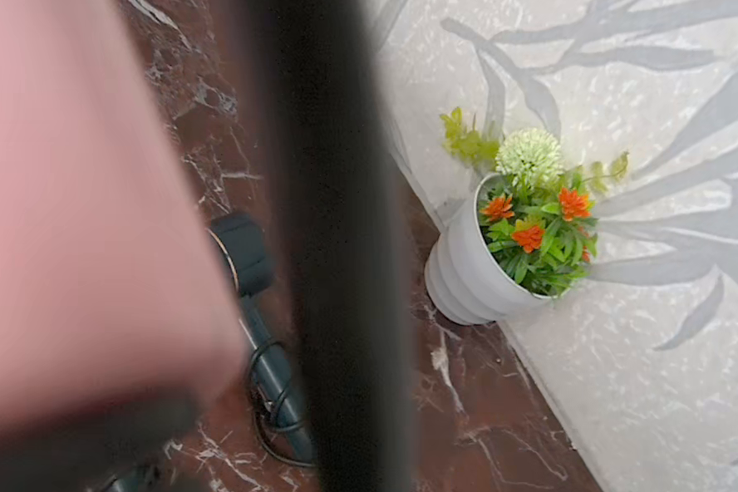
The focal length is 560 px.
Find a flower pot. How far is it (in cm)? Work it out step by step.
Position in the image: (472, 290)
Endpoints: (448, 220), (499, 318)
Span in pixels = √((499 - 448)² + (318 - 220)²) = 110 px
Actual span ≈ 10.3 cm
Distance from the camera = focal length × actual span / span in pixels = 560 × 10.3 / 110 = 52.4 cm
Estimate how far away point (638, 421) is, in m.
0.61
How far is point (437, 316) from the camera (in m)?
0.60
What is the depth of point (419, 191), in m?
0.69
